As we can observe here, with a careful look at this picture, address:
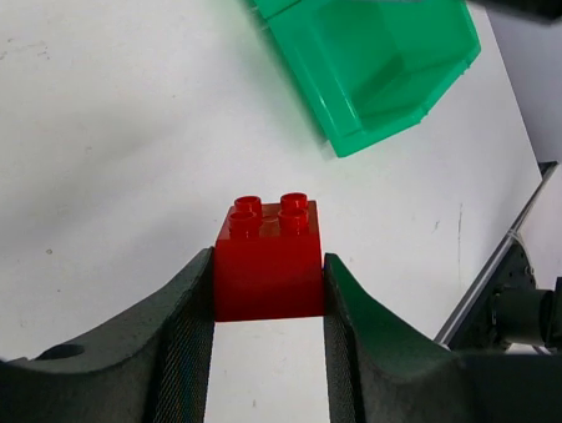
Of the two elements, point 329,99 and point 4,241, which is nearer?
point 4,241

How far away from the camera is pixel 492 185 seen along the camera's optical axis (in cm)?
59.6

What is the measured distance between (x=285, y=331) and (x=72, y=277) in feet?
0.538

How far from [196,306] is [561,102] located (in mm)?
703

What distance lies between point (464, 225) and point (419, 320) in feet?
0.437

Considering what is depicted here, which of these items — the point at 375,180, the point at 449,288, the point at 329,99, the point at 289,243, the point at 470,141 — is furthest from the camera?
the point at 470,141

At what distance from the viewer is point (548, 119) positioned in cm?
68.2

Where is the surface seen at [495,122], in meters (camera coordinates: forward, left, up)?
(0.615, -0.274, 0.113)

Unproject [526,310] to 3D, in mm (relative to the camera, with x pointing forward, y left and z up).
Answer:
(521, -265, -106)

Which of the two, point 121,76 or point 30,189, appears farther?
point 121,76

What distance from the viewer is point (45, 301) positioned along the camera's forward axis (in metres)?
0.271

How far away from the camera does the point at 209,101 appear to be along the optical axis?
34.7 cm

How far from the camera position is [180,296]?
10.7cm

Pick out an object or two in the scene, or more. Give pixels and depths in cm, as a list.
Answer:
- green compartment tray (373, 44): 46.3 cm
- single red lego brick (269, 260): 13.8 cm

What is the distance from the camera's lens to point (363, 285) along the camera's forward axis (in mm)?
434

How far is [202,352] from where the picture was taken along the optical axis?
121 mm

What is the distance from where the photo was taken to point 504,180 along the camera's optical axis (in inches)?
24.27

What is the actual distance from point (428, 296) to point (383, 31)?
26.8cm
